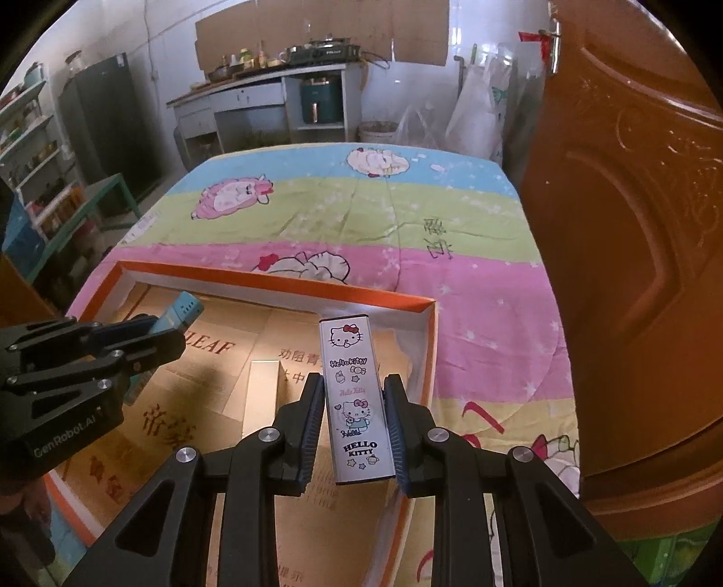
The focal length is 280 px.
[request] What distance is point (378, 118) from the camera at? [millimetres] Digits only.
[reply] 1497
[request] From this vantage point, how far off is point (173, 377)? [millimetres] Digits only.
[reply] 159
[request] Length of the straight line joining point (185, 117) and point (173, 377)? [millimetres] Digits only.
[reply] 1940
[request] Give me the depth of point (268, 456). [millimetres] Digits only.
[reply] 71
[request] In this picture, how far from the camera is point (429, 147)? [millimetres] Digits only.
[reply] 965
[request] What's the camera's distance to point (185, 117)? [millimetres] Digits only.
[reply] 1227
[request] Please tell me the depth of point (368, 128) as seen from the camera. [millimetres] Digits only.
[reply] 1443
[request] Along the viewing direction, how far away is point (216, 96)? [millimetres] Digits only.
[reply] 1105
